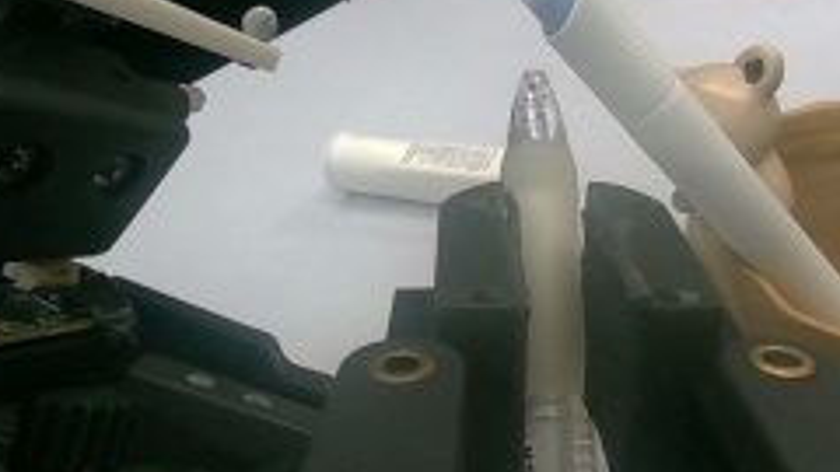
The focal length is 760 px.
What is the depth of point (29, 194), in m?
0.117
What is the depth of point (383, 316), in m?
0.270
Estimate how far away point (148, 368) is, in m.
0.127
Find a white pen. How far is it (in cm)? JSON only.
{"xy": [698, 152], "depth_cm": 13.6}
